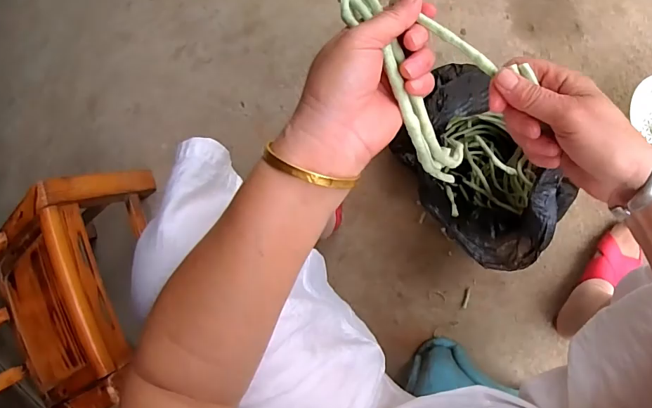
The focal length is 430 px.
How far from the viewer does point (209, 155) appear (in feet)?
1.238

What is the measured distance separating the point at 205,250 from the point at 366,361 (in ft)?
0.772

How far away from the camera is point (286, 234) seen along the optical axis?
259 millimetres

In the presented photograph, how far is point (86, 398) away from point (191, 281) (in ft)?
1.698

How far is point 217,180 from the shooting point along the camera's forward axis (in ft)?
1.278

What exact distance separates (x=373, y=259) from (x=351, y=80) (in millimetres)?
531

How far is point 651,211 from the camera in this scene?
0.214 meters

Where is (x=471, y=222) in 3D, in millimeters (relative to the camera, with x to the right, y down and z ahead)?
(217, 26, 623)

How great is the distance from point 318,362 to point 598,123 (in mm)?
304

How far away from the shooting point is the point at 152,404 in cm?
25.1

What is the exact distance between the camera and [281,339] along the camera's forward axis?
0.355 meters

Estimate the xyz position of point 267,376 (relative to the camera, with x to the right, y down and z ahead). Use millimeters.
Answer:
(-55, 141, 344)

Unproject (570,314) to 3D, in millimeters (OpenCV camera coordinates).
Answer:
(392, 173, 601)

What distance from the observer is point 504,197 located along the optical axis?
632 millimetres

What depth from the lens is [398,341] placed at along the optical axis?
750 mm

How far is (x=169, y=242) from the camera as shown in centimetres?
32.0

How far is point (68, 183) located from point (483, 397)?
693 millimetres
